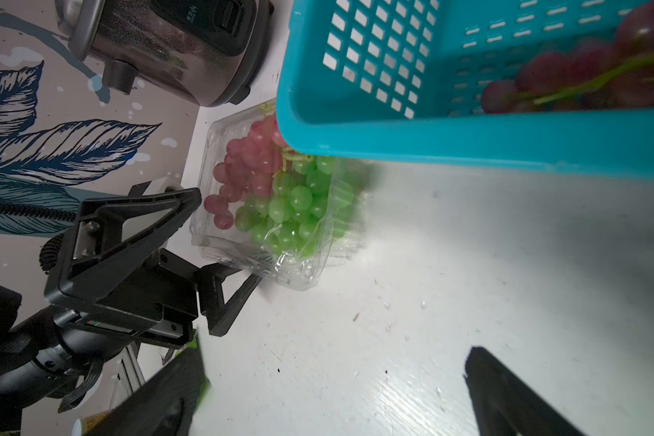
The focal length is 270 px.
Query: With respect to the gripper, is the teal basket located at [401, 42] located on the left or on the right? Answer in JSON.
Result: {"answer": "right"}
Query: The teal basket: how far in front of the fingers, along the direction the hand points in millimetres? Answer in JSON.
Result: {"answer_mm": 138}
